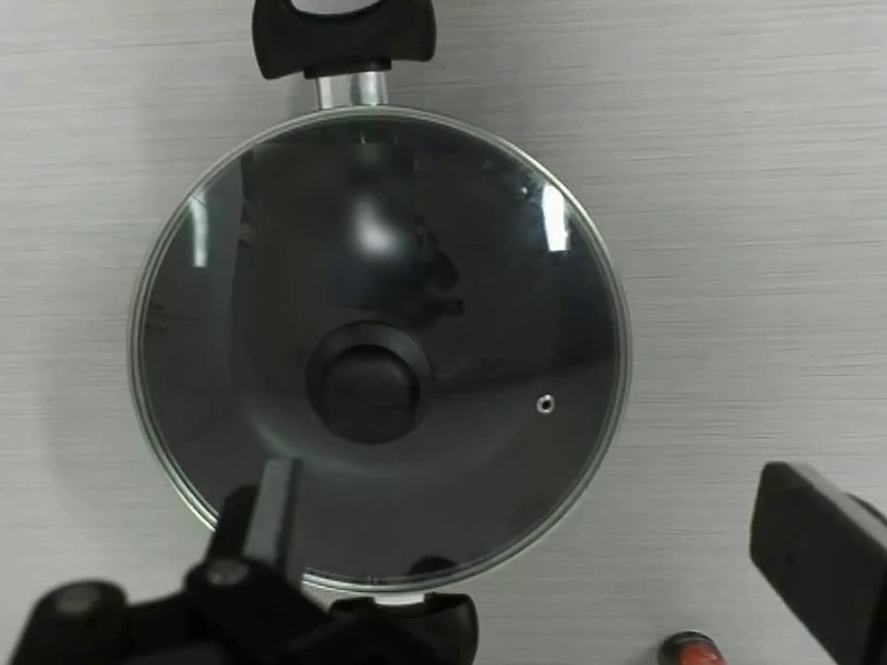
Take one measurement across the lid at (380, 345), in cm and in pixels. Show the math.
Real size ≈ 23.9 cm
Edge pixels: (168, 224), (595, 468)
Size in the image = √((595 − 168)² + (468 − 224)²) = 492 px
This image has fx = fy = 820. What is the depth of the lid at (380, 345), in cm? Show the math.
Distance from the camera = focal length × real size ÷ size in the image = 820 × 23.9 ÷ 492 = 39.8 cm
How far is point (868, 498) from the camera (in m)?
0.521
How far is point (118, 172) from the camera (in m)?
0.499
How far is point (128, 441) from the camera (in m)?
0.554
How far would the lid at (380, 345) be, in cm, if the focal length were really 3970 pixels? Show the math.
Distance from the camera = focal length × real size ÷ size in the image = 3970 × 23.9 ÷ 492 = 192.9 cm
